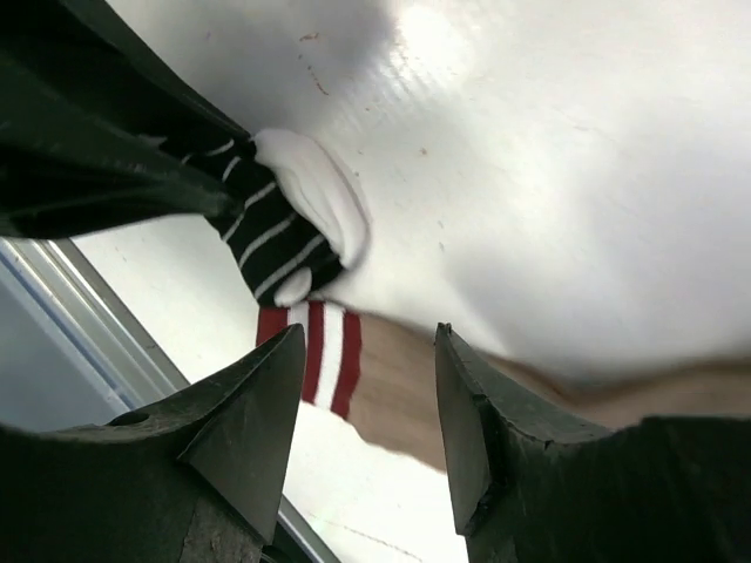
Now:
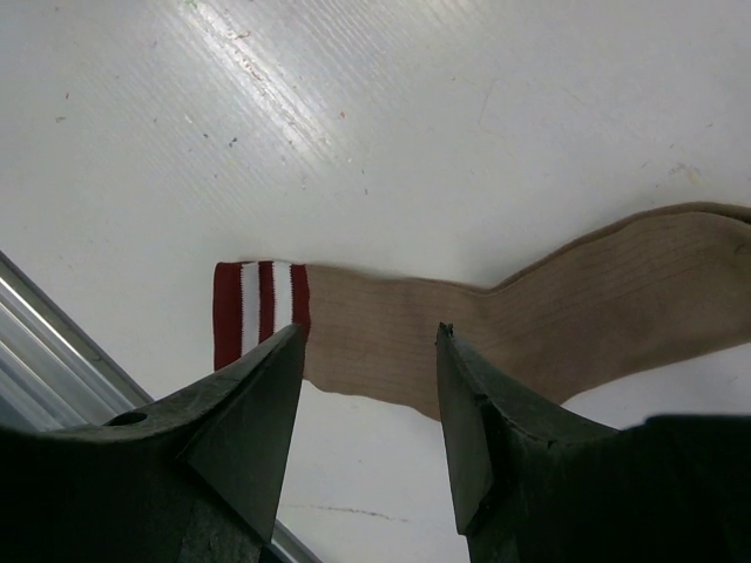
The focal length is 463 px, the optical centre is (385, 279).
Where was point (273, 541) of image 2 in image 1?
[306, 543]
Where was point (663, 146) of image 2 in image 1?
out of view
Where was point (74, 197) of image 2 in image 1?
hidden
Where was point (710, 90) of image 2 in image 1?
out of view
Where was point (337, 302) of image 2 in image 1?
[391, 362]
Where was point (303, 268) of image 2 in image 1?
[357, 318]
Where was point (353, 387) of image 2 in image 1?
[399, 446]
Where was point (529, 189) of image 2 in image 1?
[658, 286]
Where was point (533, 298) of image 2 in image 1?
[631, 413]
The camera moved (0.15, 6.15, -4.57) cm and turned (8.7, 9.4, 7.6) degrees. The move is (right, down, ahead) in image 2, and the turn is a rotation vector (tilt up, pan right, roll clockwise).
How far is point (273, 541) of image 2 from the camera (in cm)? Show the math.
Same point in image 1: (306, 543)
Lens distortion: small
With the camera's turn undone = (306, 543) rotated by (-8.7, -9.4, -7.6) degrees = (258, 674)
Parallax in y = 674 - 541 = 133 px
Pixels from centre = 674 - 279 = 395 px
Depth = (focal length * move down - pixels from centre * move ahead) / parallax = (463 * 6.15 - 395 * (-4.57)) / 133 = (2847.45 - (-1805.15)) / 133 = 4652.6 / 133 = 35.0 cm
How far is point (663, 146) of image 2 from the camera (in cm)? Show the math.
Same point in image 1: out of view, so can't triangulate
Depth by eye ≈ 20.6 cm
